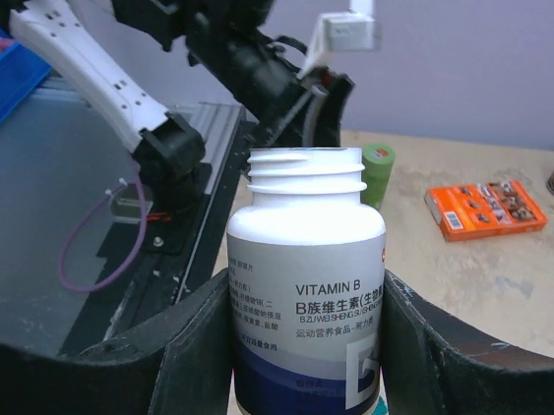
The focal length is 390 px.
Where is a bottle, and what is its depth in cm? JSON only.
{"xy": [307, 246], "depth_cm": 10.1}
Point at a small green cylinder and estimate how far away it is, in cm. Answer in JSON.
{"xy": [379, 155], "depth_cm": 57.3}
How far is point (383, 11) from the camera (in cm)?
63.8
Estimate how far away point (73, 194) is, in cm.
61.6
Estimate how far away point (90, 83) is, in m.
0.466
